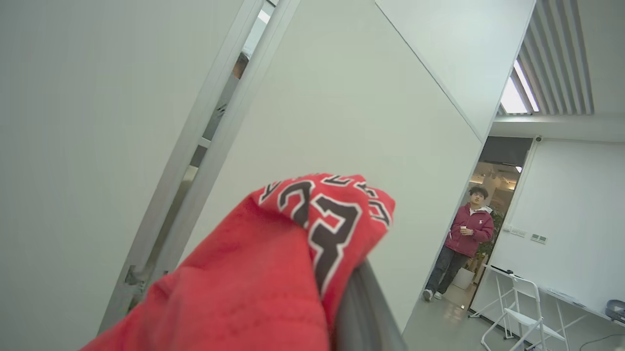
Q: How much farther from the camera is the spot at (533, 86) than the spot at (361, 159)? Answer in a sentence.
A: Relative to the camera, the spot at (533, 86) is deeper than the spot at (361, 159) by 1.956 m.
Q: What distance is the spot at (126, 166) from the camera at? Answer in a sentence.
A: The camera sees the spot at (126, 166) at a depth of 0.395 m.
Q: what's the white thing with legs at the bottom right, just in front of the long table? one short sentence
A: it's a white folding chair.
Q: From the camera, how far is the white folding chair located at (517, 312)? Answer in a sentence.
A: Looking through the camera, the white folding chair located at (517, 312) is about 2.054 m away.
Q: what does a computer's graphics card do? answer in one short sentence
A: it renders the images and video that get shown on the screen.
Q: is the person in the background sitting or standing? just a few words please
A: standing up
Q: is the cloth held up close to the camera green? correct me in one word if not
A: red
